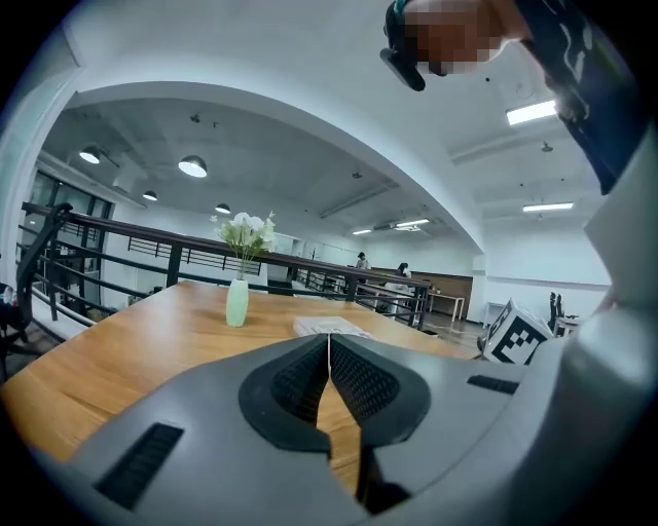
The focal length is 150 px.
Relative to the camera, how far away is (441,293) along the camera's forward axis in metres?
4.781

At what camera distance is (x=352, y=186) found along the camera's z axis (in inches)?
185.05

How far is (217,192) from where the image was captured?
5.297m

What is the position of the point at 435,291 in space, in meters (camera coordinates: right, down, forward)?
(3.696, 1.032, 4.756)

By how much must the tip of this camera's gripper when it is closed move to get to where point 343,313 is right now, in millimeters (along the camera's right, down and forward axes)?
(68, 219, 674)

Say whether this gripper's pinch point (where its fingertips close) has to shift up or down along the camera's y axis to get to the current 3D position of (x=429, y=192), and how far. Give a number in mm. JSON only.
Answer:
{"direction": "up", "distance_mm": 1013}

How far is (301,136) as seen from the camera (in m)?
2.902

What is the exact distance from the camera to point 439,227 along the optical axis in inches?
199.47

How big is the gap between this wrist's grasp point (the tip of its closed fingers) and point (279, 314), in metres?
0.547

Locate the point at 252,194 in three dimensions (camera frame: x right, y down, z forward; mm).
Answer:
(-3271, -2864, 5915)

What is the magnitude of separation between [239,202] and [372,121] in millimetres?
6185

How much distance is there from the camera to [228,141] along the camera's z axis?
119.49 inches

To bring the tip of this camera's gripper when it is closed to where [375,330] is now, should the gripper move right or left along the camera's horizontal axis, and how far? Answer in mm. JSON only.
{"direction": "right", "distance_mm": 194}

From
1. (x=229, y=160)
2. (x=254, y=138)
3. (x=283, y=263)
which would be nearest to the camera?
(x=283, y=263)

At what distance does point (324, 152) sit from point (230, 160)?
3016 millimetres

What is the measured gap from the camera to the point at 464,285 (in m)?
4.188

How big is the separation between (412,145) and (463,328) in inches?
178.70

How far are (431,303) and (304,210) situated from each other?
661.0 cm

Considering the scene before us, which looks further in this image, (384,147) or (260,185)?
(260,185)

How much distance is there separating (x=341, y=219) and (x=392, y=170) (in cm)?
570.6

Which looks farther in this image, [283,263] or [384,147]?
[384,147]

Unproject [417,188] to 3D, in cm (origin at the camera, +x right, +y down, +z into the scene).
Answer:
(117.8, -97.8, 179.1)

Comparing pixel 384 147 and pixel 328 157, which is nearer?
pixel 384 147

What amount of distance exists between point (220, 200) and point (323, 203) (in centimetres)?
432.9

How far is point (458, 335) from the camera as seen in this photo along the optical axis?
9.136 ft

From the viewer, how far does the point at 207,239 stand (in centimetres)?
83.1

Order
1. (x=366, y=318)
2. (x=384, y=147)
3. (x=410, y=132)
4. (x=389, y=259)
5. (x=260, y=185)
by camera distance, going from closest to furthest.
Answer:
(x=366, y=318) → (x=384, y=147) → (x=410, y=132) → (x=260, y=185) → (x=389, y=259)
